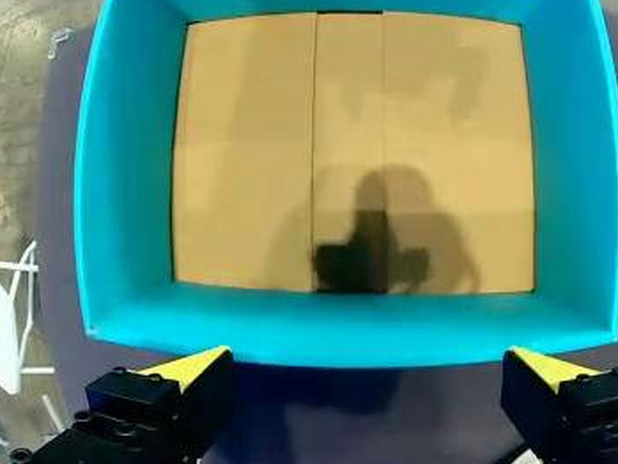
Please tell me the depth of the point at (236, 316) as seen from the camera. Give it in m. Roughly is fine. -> 0.28 m
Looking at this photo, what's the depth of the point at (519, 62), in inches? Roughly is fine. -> 12 in
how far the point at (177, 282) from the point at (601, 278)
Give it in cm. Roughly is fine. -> 37 cm
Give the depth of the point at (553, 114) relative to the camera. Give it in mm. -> 257 mm
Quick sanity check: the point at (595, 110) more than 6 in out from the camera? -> yes
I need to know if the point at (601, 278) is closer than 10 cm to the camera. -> no
